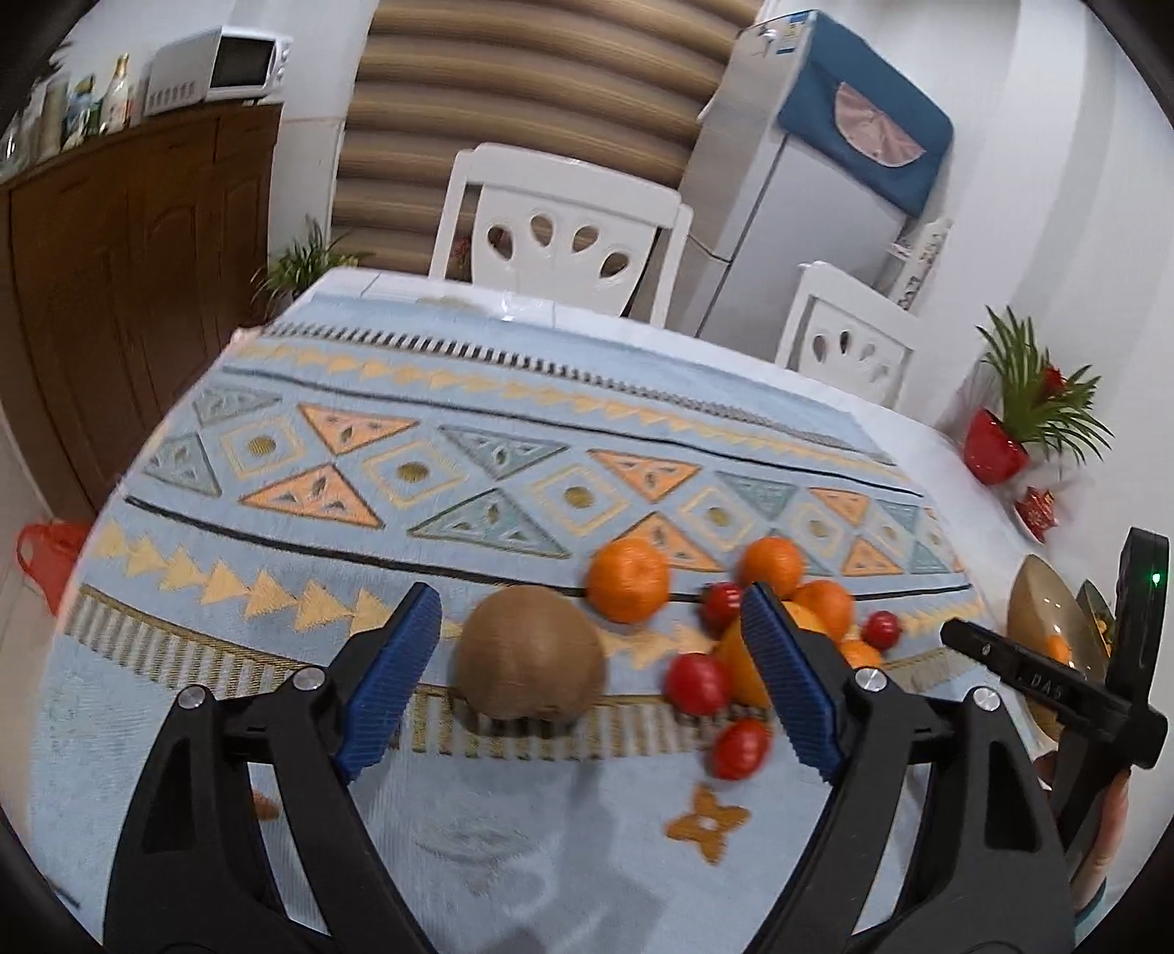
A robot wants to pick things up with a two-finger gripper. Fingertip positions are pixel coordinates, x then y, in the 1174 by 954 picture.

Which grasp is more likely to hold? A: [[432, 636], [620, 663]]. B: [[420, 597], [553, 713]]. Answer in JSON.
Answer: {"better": "A", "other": "slips"}

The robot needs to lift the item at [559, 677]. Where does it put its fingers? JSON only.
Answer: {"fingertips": [[444, 616], [619, 709]]}

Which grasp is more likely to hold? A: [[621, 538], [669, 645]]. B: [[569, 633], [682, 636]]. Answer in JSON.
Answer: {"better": "A", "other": "slips"}

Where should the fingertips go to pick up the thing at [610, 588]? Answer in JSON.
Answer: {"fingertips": [[572, 556], [673, 627]]}

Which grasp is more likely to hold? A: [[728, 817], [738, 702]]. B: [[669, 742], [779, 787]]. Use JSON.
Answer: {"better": "B", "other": "blocked"}

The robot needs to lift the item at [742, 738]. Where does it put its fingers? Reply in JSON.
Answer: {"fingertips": [[682, 734], [776, 770]]}

